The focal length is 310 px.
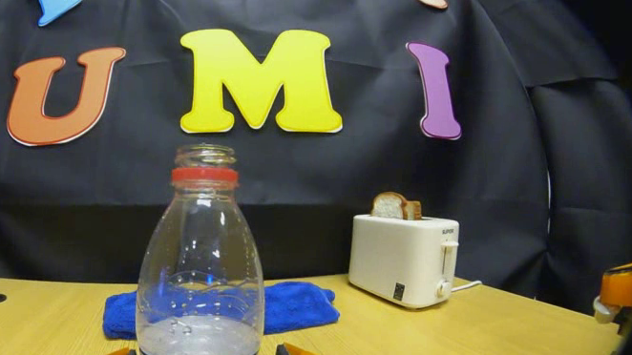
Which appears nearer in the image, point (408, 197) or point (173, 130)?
point (173, 130)

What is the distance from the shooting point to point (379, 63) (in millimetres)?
713

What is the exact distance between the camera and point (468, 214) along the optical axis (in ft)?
2.410

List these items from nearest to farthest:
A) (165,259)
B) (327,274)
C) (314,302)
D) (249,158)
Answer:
(165,259) → (314,302) → (249,158) → (327,274)

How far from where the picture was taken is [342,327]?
1.213 ft

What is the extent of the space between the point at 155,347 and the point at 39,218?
0.550 metres

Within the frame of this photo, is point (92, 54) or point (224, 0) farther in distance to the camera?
point (224, 0)

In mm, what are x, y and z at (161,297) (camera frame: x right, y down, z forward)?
(-56, 52, 95)

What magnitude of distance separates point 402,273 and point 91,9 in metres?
0.970

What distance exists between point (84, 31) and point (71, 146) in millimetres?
364

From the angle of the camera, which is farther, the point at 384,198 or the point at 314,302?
the point at 384,198

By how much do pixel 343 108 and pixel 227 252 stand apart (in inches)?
23.04

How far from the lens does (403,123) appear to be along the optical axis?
695mm

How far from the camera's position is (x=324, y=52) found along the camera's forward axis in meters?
0.658

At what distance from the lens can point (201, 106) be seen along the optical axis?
54.8cm

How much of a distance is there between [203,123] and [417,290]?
506 mm

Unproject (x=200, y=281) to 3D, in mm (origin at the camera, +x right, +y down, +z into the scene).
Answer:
(-41, 44, 99)

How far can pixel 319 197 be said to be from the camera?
0.600 metres

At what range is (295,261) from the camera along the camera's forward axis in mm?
595

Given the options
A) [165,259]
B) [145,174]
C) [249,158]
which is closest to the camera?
[165,259]

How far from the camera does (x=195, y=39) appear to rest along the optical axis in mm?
568

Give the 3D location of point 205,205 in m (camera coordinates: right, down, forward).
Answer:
(-0.043, 0.012, 0.113)

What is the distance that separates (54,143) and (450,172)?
90.0 centimetres
